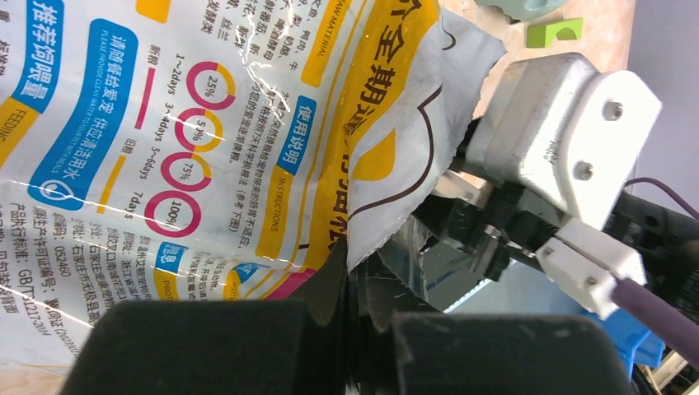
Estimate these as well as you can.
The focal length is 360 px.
Can you measure the bag at column 207, row 123 to the point at column 560, row 175?
1) 6.3 in
2) 9.5 in
1
How far is the bag at column 207, row 123 from me, looking through this camera?
1) 4.7 in
2) 7.1 in
2
Hey, which is nearer the camera, the point at column 80, row 68 or the point at column 581, row 67?
1) the point at column 80, row 68
2) the point at column 581, row 67
2
So how far is the point at column 581, row 67 from the point at column 581, row 104?
0.4 in
Less than 6.3 in between the lens and the point at column 581, row 104?
1) No
2) Yes
2
The point at column 80, row 68 to the point at column 47, row 303, how far?
1) 14.0 in
2) 7.8 in
3) 4.3 in
3
Give me the direct distance from the point at column 415, row 26 to the point at column 376, row 141.
1) 1.7 in
2) 3.4 in
1
